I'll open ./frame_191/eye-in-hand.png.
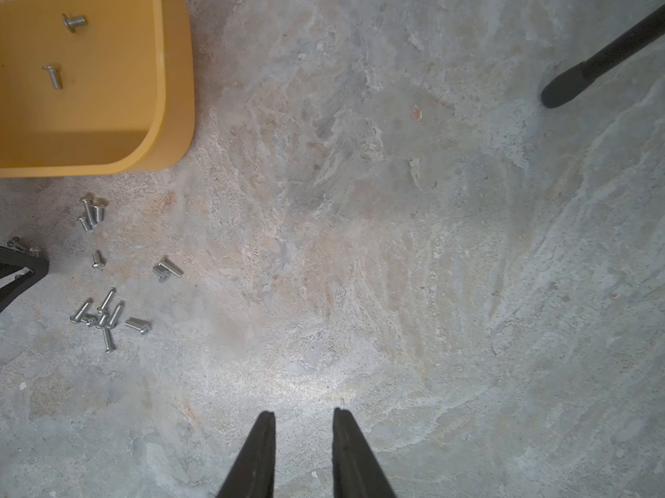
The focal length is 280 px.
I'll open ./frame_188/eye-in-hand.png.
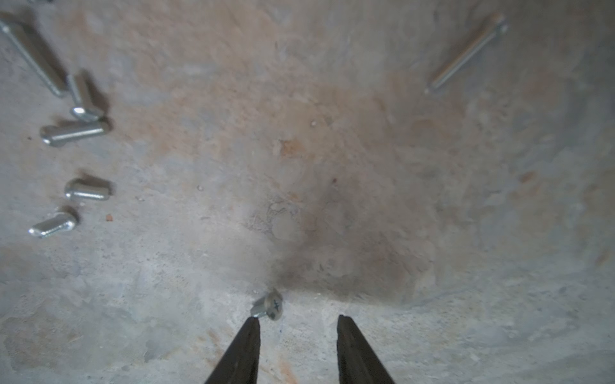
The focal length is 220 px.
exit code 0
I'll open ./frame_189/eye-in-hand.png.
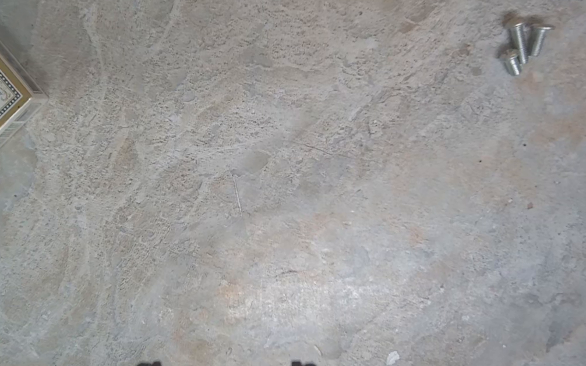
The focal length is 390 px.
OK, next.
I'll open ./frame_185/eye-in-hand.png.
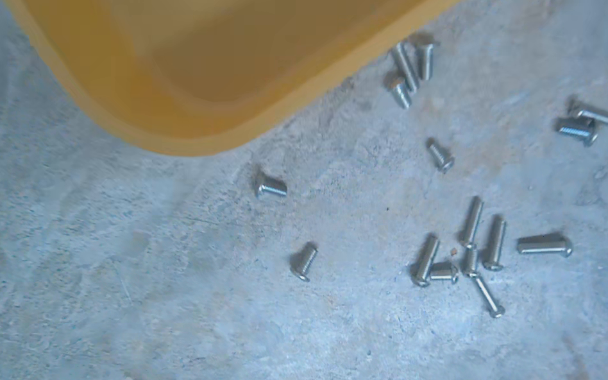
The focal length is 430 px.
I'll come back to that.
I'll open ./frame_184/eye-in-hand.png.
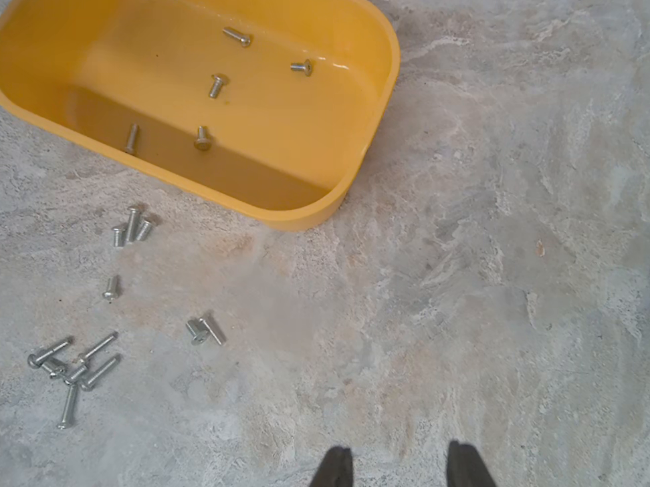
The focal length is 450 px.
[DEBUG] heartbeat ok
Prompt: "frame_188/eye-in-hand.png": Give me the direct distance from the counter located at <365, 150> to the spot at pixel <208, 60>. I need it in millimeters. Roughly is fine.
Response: 65

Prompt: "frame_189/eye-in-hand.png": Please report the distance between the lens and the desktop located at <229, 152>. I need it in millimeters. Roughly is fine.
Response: 219

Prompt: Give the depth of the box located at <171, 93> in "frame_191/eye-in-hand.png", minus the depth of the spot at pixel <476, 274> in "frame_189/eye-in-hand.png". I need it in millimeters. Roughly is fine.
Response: -75

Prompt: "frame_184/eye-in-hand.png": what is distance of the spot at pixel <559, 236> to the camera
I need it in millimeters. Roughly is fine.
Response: 322

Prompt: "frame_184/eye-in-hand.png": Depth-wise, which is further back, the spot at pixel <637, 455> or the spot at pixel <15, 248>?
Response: spot at pixel <15, 248>

